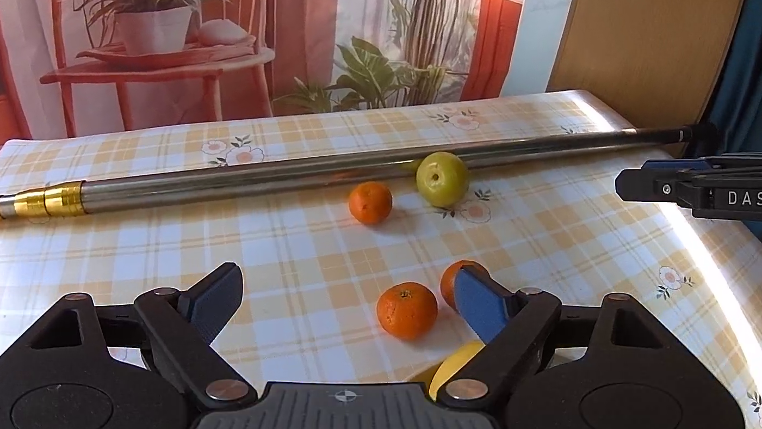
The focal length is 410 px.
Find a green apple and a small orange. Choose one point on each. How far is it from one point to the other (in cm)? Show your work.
Green apple: pixel (443, 179), depth ≈ 33.9 cm
Small orange: pixel (371, 203), depth ≈ 32.4 cm
Difference across the image ≈ 6.4 cm
Depth difference = 33.9 − 32.4 = 1.5 cm
Distance = √(difference across the image² + depth difference²) = √(6.4² + 1.5²) = 6.6 cm
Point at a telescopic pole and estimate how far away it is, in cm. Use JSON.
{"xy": [300, 176], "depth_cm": 35.3}
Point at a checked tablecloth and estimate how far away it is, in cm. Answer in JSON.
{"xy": [137, 241], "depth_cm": 29.9}
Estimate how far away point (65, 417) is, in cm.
4.3
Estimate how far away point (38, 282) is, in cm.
24.9
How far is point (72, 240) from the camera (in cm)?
28.7
